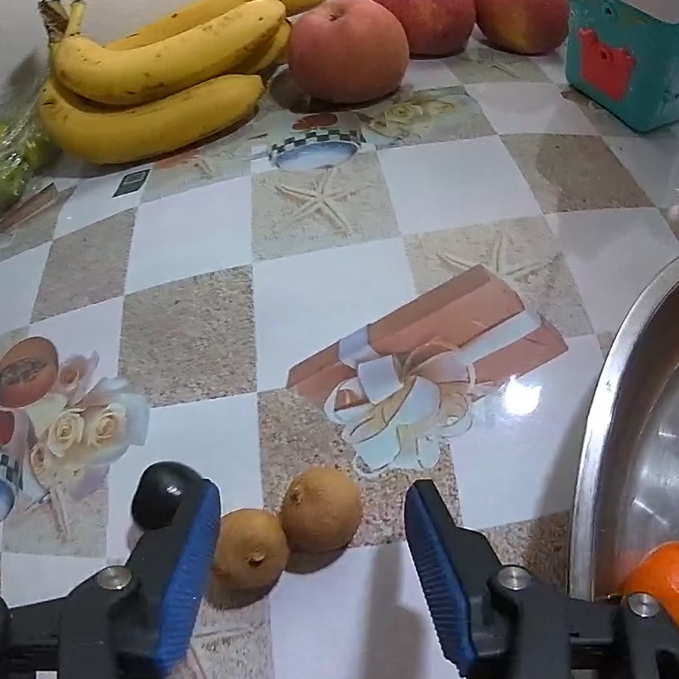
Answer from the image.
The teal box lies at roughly 15.7cm from the camera.
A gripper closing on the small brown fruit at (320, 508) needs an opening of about 2.4cm.
